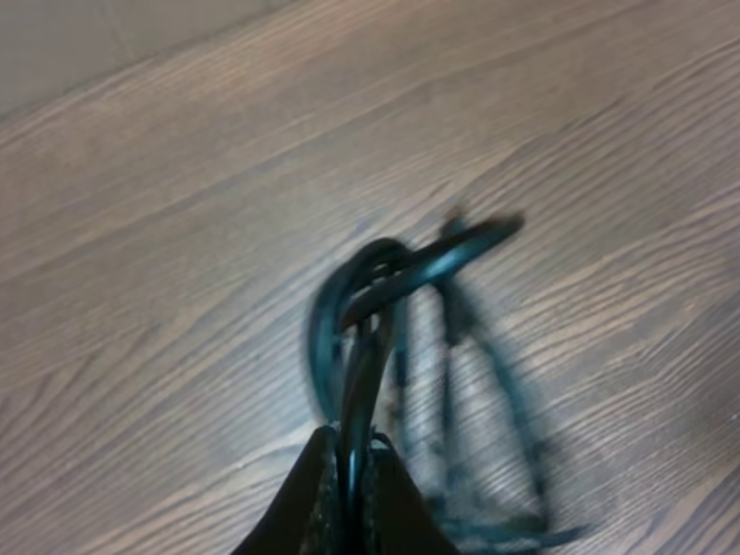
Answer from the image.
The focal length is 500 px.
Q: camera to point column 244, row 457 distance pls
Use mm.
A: About 336 millimetres.
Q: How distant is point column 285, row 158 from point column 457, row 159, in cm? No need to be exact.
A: About 15 centimetres.
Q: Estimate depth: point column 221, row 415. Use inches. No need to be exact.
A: About 14 inches.
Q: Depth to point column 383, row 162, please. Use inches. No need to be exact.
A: About 17 inches.
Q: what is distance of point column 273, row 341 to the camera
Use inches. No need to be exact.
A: About 14 inches.
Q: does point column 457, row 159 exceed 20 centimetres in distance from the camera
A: Yes.
